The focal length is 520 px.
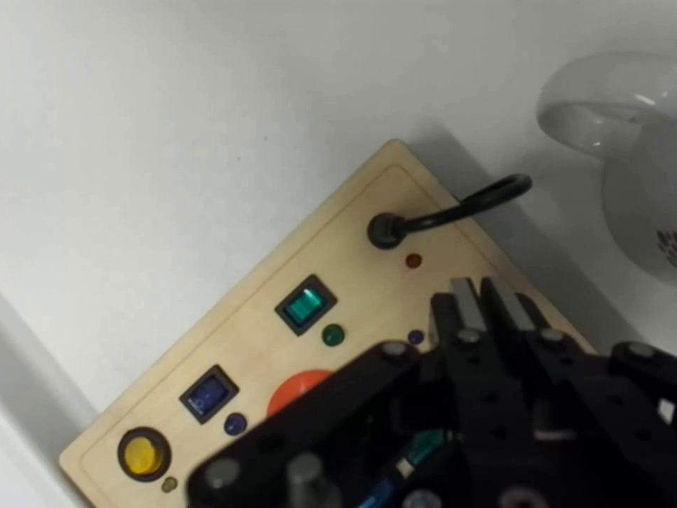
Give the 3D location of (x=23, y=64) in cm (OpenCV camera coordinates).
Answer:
(-14.3, -8.7, 25.1)

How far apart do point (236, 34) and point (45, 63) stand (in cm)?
9.1

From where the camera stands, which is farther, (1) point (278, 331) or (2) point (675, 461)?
(1) point (278, 331)

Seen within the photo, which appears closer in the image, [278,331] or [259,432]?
[259,432]

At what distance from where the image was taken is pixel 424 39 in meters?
0.214

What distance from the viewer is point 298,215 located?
0.231 meters

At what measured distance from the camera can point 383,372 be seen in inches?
4.38

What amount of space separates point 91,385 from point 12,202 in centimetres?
9.4

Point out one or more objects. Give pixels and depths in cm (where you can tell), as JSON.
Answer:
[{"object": "yellow button", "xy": [142, 456], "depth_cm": 21.9}, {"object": "green rocker switch", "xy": [305, 305], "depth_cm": 20.0}, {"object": "blue rocker switch", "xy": [209, 394], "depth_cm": 21.1}, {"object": "orange-red disc", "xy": [297, 391]}]

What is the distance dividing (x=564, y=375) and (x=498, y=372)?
0.014 meters

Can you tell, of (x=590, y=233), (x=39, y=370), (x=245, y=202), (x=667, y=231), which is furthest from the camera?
(x=39, y=370)

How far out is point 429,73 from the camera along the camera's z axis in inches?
8.46

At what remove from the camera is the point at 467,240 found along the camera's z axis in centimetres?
18.9

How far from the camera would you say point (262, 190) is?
0.233 meters

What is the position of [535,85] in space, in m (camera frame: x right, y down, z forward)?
(0.081, -0.069, 0.206)

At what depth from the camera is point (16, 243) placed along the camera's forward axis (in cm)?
25.8

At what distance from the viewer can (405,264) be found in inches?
7.65
